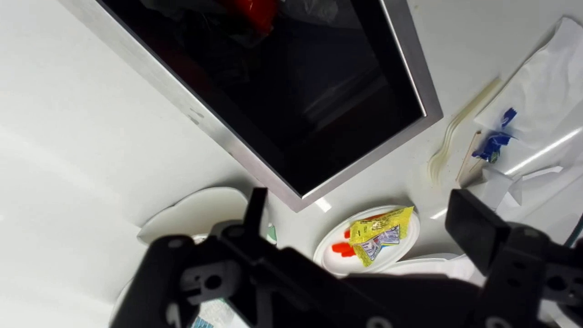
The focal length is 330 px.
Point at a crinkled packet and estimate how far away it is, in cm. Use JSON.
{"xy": [379, 231], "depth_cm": 41.6}
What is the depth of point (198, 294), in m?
0.11
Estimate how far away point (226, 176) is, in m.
0.31
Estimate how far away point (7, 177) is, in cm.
25.5
